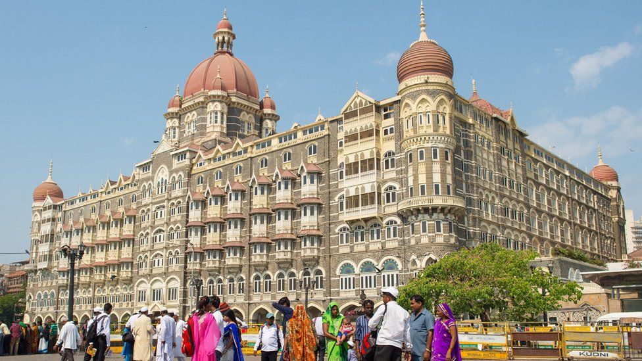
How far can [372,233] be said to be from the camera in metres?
47.4

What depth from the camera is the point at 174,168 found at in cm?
6438

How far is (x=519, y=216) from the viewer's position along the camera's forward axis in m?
54.4

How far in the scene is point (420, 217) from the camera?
145 feet

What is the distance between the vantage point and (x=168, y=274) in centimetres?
6216

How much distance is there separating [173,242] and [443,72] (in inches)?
1237

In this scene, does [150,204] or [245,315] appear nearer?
[245,315]

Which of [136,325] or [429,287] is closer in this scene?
[136,325]

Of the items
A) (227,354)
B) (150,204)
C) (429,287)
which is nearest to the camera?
(227,354)

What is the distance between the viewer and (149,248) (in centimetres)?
6519

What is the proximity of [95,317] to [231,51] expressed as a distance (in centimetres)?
6084

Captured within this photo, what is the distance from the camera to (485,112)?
5244 cm

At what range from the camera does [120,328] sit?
128 feet

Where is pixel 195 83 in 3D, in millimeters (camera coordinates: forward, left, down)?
(70688, 13962, -10717)

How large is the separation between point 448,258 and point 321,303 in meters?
15.3

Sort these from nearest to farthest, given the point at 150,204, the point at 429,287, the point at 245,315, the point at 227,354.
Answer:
the point at 227,354, the point at 429,287, the point at 245,315, the point at 150,204

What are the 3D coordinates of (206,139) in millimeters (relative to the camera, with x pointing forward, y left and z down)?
(66438, 11957, -4248)

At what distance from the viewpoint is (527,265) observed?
37.0m

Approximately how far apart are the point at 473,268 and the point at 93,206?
5567 cm

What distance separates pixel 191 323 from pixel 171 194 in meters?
53.4

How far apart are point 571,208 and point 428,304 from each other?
35.5 m

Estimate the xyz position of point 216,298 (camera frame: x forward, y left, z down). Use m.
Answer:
(12.23, 2.01, 2.26)

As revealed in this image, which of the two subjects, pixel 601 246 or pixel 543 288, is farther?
pixel 601 246
